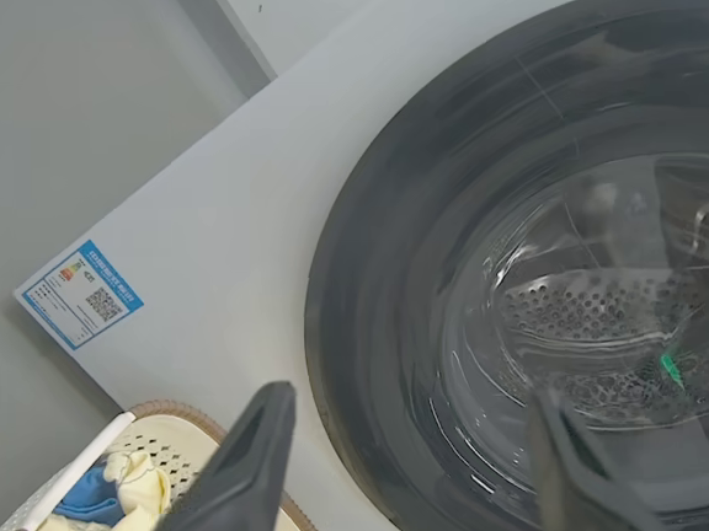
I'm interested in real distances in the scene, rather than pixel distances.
Input: Straight-line distance, pixel <65, 398> to pixel <239, 216>? A rough figure will do.
Output: 26 cm
Input: I'd like the distance from the camera to pixel <65, 398>. A rough figure will do.
Output: 56 cm
Input: What depth does the camera see pixel <408, 123> at? A rough figure will do.
Output: 36 cm
Input: How far back from the lens is pixel <465, 68>? A rough figure will do.
Output: 34 cm
Input: Is pixel <239, 216> less than 30 cm out from the lens? Yes or no?
Output: no
Input: Which one is closer up, pixel <600, 117> or pixel <136, 307>?
Output: pixel <600, 117>
Input: Depth to pixel <576, 332>, please. A rough figure will do.
Output: 45 cm
